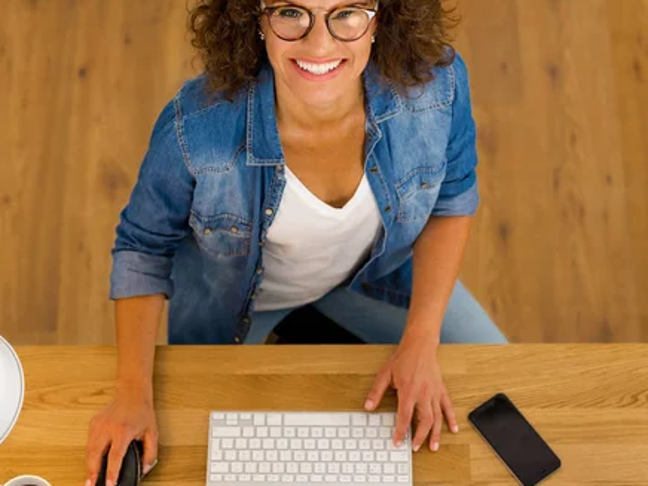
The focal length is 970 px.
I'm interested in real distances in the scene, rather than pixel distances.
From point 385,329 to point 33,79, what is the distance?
147 centimetres

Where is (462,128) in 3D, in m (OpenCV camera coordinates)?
(0.23, -0.19, 1.65)

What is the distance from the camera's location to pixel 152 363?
1528 millimetres

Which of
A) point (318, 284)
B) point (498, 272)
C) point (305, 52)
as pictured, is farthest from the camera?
point (498, 272)

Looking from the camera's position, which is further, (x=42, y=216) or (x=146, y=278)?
(x=42, y=216)

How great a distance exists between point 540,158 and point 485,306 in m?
0.46

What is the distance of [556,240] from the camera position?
2.65 m

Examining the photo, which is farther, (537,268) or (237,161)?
(537,268)

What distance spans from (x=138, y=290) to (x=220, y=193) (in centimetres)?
21

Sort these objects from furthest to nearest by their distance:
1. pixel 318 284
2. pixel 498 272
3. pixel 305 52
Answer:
pixel 498 272 > pixel 318 284 > pixel 305 52

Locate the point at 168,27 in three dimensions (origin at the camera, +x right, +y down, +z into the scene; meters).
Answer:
(-0.46, -0.64, 2.87)

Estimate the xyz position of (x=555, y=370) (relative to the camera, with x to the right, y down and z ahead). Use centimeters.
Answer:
(36, 20, 154)

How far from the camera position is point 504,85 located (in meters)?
2.80

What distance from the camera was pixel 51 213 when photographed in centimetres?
266

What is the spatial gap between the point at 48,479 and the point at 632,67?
207 centimetres

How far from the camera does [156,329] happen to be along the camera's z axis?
1.58m

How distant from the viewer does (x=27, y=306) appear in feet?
8.43

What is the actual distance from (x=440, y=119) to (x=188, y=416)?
0.63 metres

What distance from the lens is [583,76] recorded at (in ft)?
9.19

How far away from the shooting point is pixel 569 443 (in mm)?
1483

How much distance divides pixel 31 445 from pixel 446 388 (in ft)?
2.13

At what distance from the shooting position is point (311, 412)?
59.1 inches

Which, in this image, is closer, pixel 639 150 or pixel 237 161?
pixel 237 161
